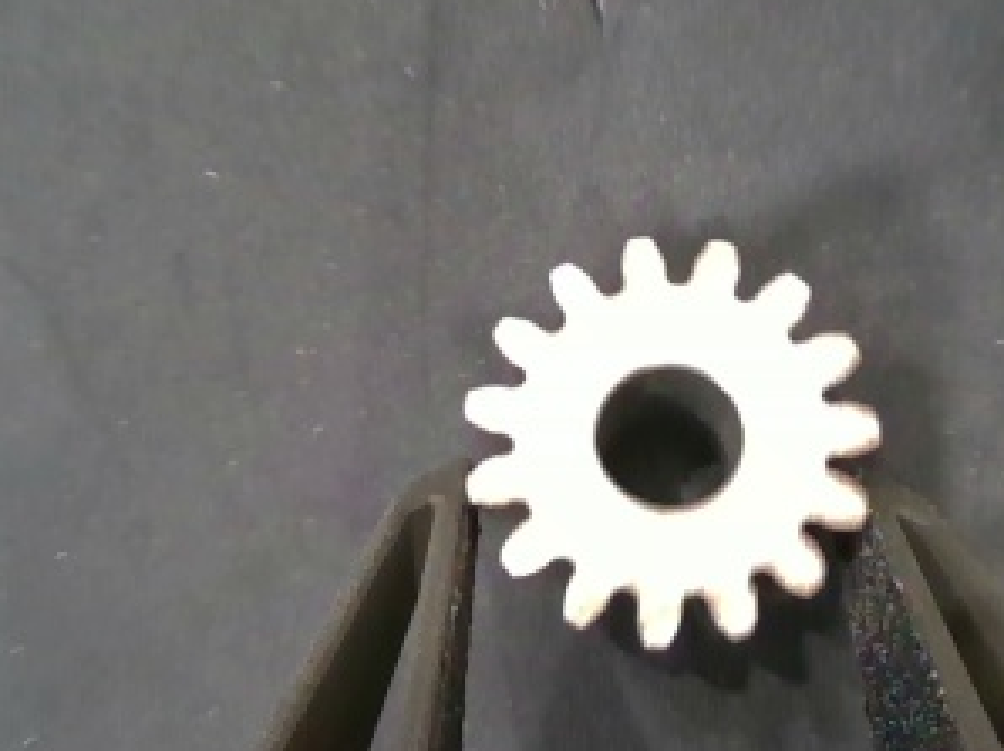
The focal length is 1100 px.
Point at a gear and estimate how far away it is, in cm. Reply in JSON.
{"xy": [675, 372], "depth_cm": 11.7}
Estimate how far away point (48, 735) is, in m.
0.153
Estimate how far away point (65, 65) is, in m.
0.136
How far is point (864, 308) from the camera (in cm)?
13.4
